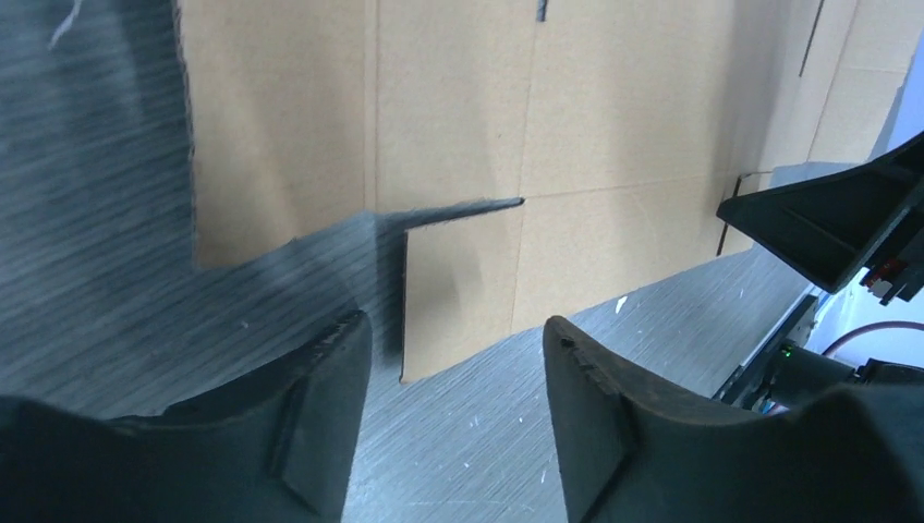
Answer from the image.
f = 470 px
* **the cardboard located at [383, 106] depth estimate:** 5 in
* **the cardboard located at [383, 106] left-right relation to gripper:** Left
